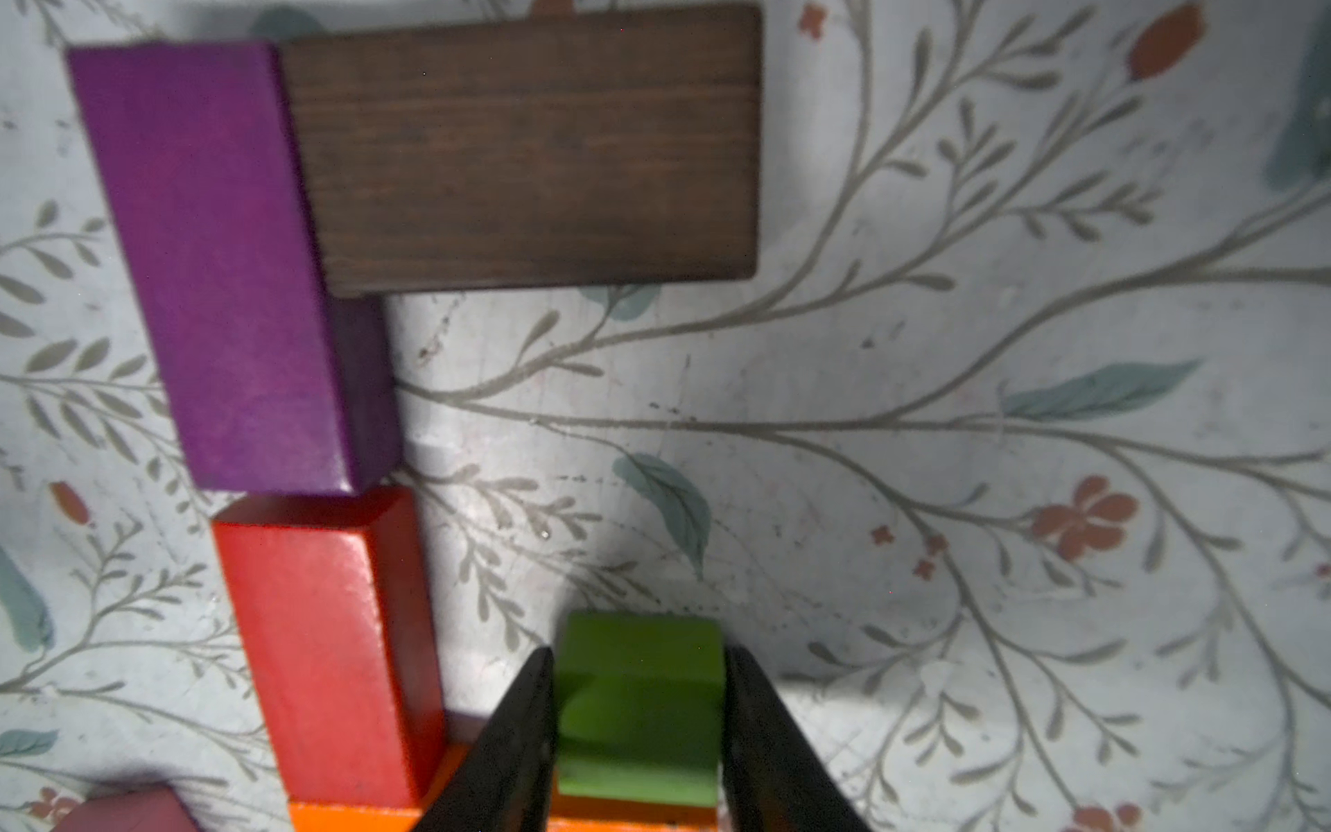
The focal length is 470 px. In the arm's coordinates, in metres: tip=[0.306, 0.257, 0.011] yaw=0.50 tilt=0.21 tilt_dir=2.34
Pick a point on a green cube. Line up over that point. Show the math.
Green cube: pixel (640, 668)
Going straight down, the gripper lands at: (648, 673)
Error right in the picture ≈ -0.001 m
Error up in the picture ≈ 0.009 m
Picture right, in the arm's axes = (cos(yaw), sin(yaw)) = (cos(0.50), sin(0.50)) = (0.878, 0.479)
Picture up, in the arm's axes = (-sin(yaw), cos(yaw)) = (-0.479, 0.878)
Move = error right · picture right + error up · picture up = -0.001 · (0.878, 0.479) + 0.009 · (-0.479, 0.878) = (-0.005, 0.007) m
New position = tip + move = (0.306, 0.257) + (-0.005, 0.007) = (0.301, 0.264) m
Length of the move = √((-0.005)² + 0.007²) = 0.009 m
Lined up before moving (within 0.02 m)? 0.009 < 0.02, so yes
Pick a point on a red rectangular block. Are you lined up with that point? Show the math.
Red rectangular block: pixel (321, 559)
Going straight down, the gripper lands at: (648, 673)
Error right in the picture ≈ -0.054 m
Error up in the picture ≈ 0.030 m
Picture right, in the arm's axes = (cos(yaw), sin(yaw)) = (cos(0.50), sin(0.50)) = (0.878, 0.479)
Picture up, in the arm's axes = (-sin(yaw), cos(yaw)) = (-0.479, 0.878)
Move = error right · picture right + error up · picture up = -0.054 · (0.878, 0.479) + 0.030 · (-0.479, 0.878) = (-0.062, 0.000) m
New position = tip + move = (0.306, 0.257) + (-0.062, 0.000) = (0.244, 0.257) m
Length of the move = √((-0.062)² + 0.000²) = 0.062 m
Lined up (within 0.02 m)? 0.062 ≥ 0.02, so no
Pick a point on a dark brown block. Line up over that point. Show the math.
Dark brown block: pixel (534, 151)
Going straight down, the gripper lands at: (648, 673)
Error right in the picture ≈ -0.014 m
Error up in the picture ≈ 0.087 m
Picture right, in the arm's axes = (cos(yaw), sin(yaw)) = (cos(0.50), sin(0.50)) = (0.878, 0.479)
Picture up, in the arm's axes = (-sin(yaw), cos(yaw)) = (-0.479, 0.878)
Move = error right · picture right + error up · picture up = -0.014 · (0.878, 0.479) + 0.087 · (-0.479, 0.878) = (-0.054, 0.070) m
New position = tip + move = (0.306, 0.257) + (-0.054, 0.070) = (0.252, 0.327) m
Length of the move = √((-0.054)² + 0.070²) = 0.088 m
Lined up before moving (within 0.02 m)? 0.088 ≥ 0.02, so no
